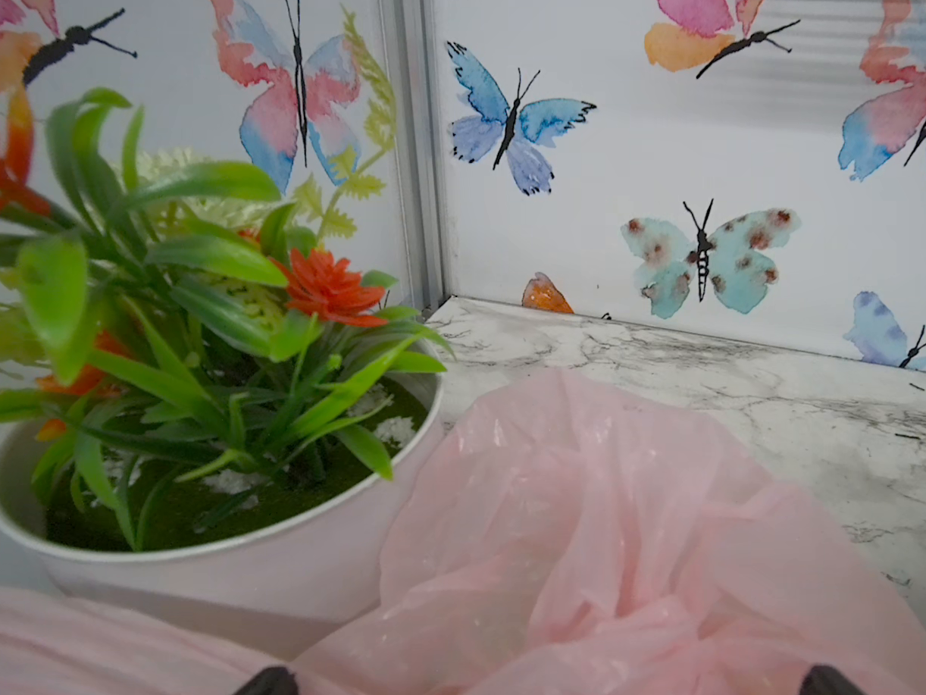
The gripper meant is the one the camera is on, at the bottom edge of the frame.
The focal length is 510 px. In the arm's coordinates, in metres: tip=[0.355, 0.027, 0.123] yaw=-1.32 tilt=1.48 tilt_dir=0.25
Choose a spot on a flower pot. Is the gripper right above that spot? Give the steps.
Flower pot: pixel (287, 564)
Going straight down, the gripper lands: below the image
Gap right in the image: about -0.067 m
Gap up in the image: about 0.038 m
Image right, in the arm's axes = (cos(yaw), sin(yaw)) = (cos(-1.32), sin(-1.32)) = (0.248, -0.969)
Image up, in the arm's axes = (-sin(yaw), cos(yaw)) = (0.969, 0.248)
Move = gap right * image right + gap up * image up = -0.067 * (0.248, -0.969) + 0.038 * (0.969, 0.248) = (0.020, 0.074) m
New position = tip + move = (0.355, 0.027) + (0.020, 0.074) = (0.375, 0.101) m
Length of the move = sqrt(0.020^2 + 0.074^2) = 0.077 m
Lined up (within 0.02 m)? 0.077 >= 0.02, so no
